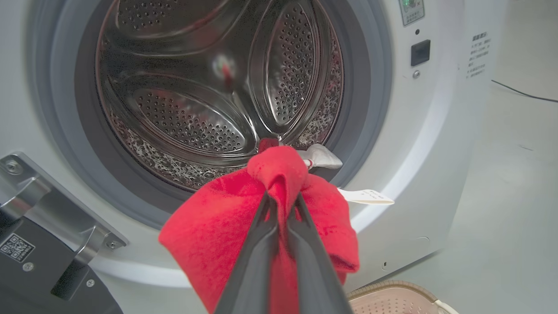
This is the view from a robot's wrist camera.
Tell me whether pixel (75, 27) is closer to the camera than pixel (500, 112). yes
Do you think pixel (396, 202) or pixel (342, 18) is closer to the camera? Pixel (342, 18) is in front.
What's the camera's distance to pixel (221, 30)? 16.3 inches from the camera.
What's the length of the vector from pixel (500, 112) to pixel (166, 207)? Approximately 42.2 inches.
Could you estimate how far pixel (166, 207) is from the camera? Estimated at 9.5 inches.
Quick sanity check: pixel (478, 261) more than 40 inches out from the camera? no
